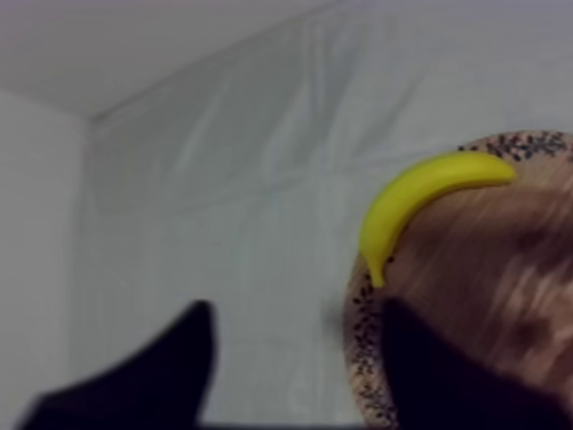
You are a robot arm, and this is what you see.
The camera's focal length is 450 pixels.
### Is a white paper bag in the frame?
no

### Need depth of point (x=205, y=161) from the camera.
It's roughly 21.3 in from the lens.

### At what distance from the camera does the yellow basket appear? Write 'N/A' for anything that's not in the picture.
N/A

